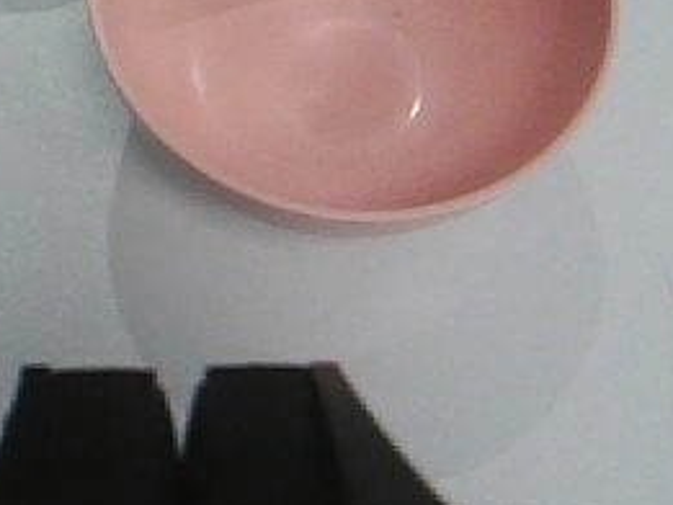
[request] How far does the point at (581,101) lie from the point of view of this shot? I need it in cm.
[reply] 32.8 cm
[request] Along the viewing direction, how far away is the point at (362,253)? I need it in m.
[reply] 0.360 m
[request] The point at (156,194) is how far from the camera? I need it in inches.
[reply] 14.1 in
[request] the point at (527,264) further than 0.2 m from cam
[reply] yep
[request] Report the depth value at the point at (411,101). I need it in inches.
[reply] 14.3 in
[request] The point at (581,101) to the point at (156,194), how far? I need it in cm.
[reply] 11.8 cm
